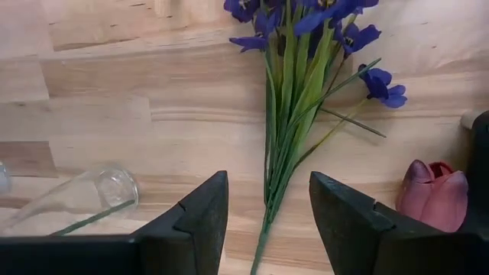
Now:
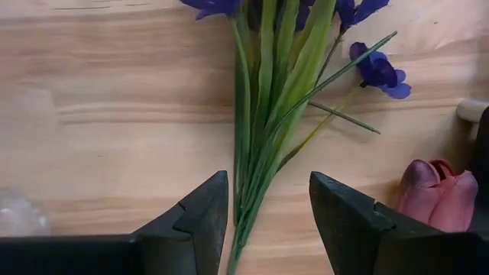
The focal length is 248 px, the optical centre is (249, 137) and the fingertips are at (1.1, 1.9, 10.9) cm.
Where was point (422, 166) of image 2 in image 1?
[418, 165]
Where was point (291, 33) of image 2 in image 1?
[305, 60]
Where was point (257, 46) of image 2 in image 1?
[282, 69]
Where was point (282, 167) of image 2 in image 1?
[304, 161]
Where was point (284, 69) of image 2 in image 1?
[301, 85]
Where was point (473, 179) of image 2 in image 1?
[463, 178]
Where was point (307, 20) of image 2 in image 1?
[316, 51]
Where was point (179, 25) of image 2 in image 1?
[232, 54]
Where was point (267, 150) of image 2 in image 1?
[287, 143]
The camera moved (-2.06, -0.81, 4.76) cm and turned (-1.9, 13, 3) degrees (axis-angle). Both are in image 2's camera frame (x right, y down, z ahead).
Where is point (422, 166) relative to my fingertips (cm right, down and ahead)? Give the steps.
Match in image 1: (418, 165)
Lens distortion: small
Without the rotation = (418, 165) rotated by (1.9, -13, -3) degrees = (346, 147)
Parallax in x = 346 - 422 = -76 px
Pixels from centre = 346 - 249 = 97 px
Depth = (focal length * move right - pixels from centre * move ahead) / parallax = (248 * (-2.06) - 97 * 4.76) / (-76) = (-510.88 - 461.72) / (-76) = -972.6 / (-76) = 12.8 cm
Right of the camera = (x - centre x) * depth / focal length = (422 - 249) * 12.8 / 248 = 8.9 cm
Down from the camera = (y - centre y) * depth / focal length = (166 - 137) * 12.8 / 248 = 1.5 cm
From the fingertips = (right, down, depth) - fingertips = (8.9, 1.5, 12.8) - (1.1, 1.9, 10.9) = (7.8, -0.4, 1.9) cm
Between the fingers? no
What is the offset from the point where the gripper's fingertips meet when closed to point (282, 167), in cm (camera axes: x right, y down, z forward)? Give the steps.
Match in image 1: (304, 161)
Lens distortion: small
Without the rotation = (304, 161) rotated by (1.9, -13, -3) degrees = (248, 151)
Parallax in x = 248 - 282 = -34 px
Pixels from centre = 248 - 249 = -1 px
Depth = (focal length * move right - pixels from centre * move ahead) / parallax = (248 * (-2.06) - (-1) * 4.76) / (-34) = (-510.88 - (-4.76)) / (-34) = -506.12 / (-34) = 14.9 cm
Right of the camera = (x - centre x) * depth / focal length = (282 - 249) * 14.9 / 248 = 2.0 cm
Down from the camera = (y - centre y) * depth / focal length = (167 - 137) * 14.9 / 248 = 1.8 cm
From the fingertips = (right, down, depth) - fingertips = (2.0, 1.8, 14.9) - (1.1, 1.9, 10.9) = (0.9, -0.1, 4.0) cm
Between the fingers? no
